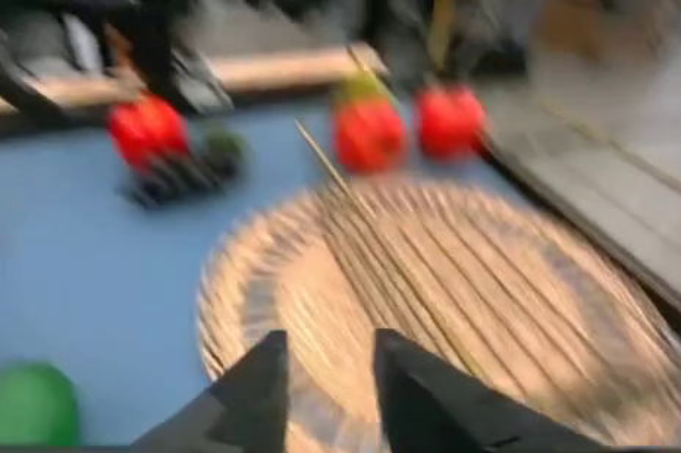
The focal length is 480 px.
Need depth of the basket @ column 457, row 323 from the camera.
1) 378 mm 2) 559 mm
1
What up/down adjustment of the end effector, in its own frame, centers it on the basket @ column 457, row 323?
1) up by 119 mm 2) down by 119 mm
2
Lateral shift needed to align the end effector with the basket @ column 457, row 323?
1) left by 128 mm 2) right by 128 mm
2
